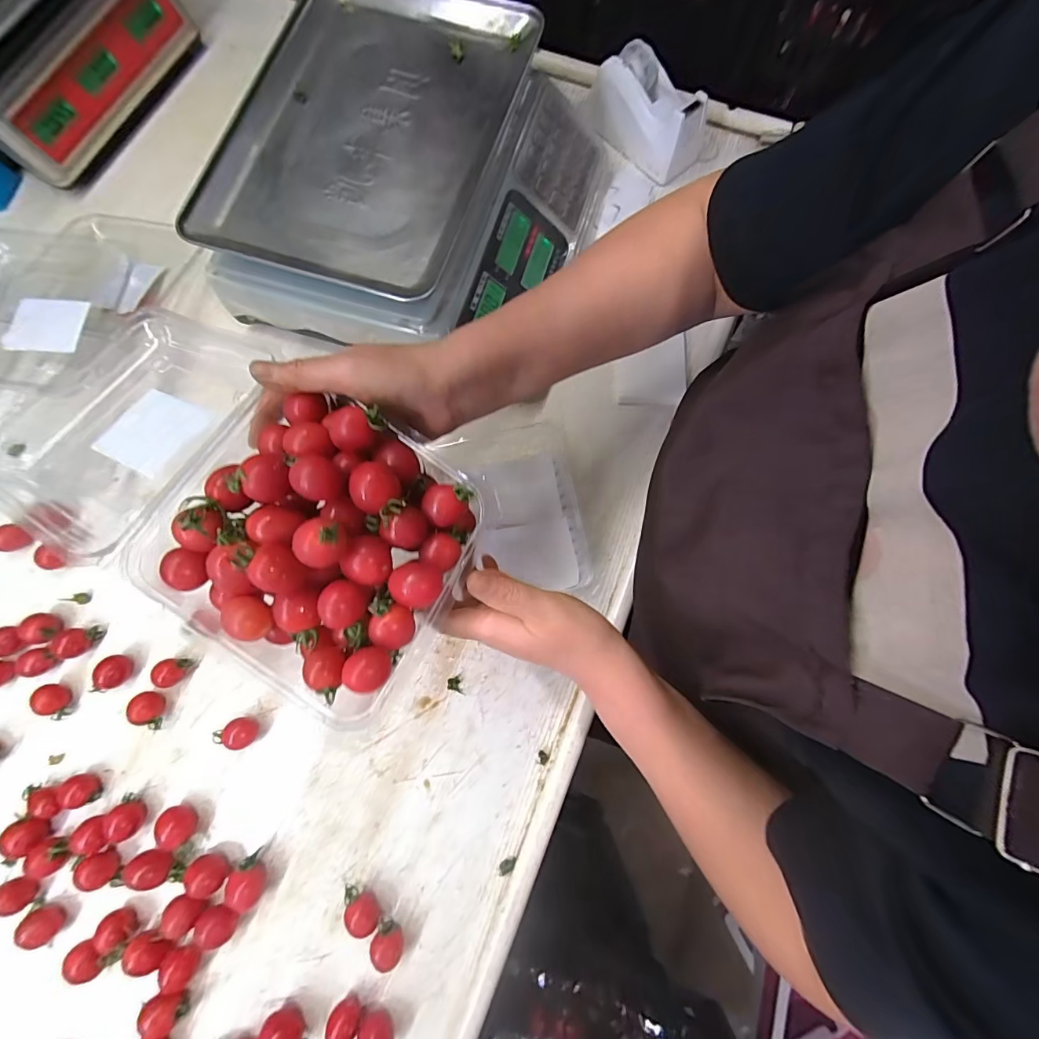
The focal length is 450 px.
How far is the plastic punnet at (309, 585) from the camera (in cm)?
27.3
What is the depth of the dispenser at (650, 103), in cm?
52.5
